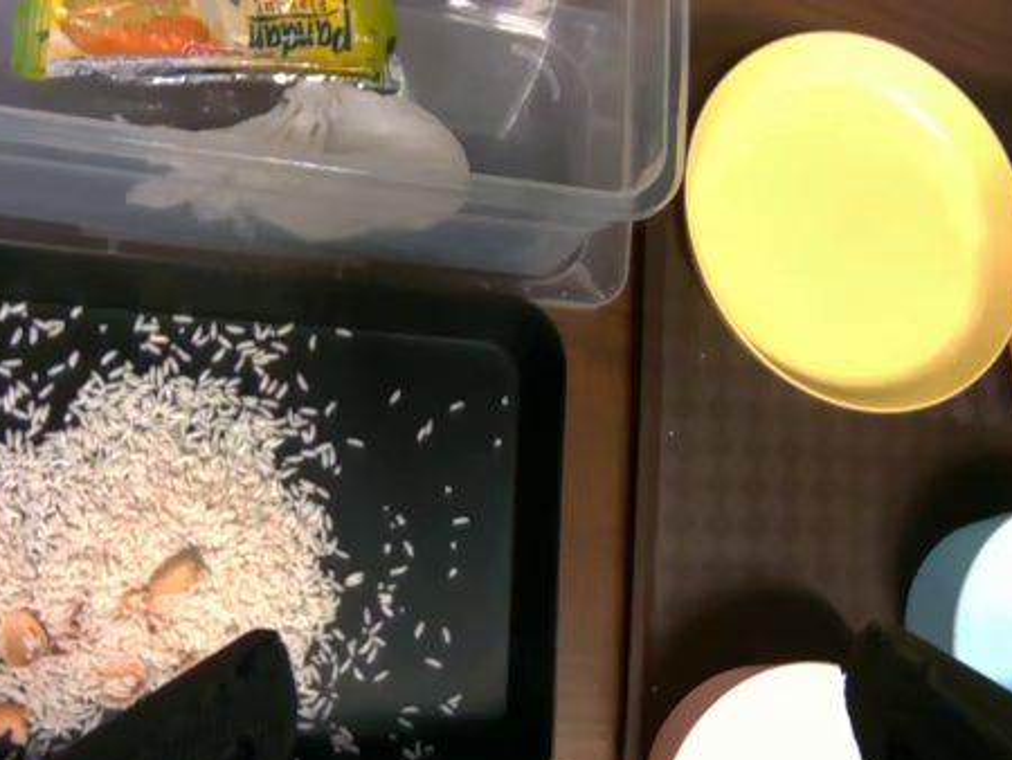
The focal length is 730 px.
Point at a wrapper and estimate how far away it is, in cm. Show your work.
Position in the image: (208, 34)
Edges: (12, 46), (394, 46)
Span in the image = 394 - 12 = 382 px
Physical span ~ 13.6 cm
Distance = focal length * physical span / span in the image = 730 * 13.6 / 382 = 26.0 cm
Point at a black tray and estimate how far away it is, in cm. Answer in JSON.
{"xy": [491, 385], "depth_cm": 30.8}
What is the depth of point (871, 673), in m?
0.082
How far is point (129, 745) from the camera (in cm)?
6.6
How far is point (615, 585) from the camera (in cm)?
30.9
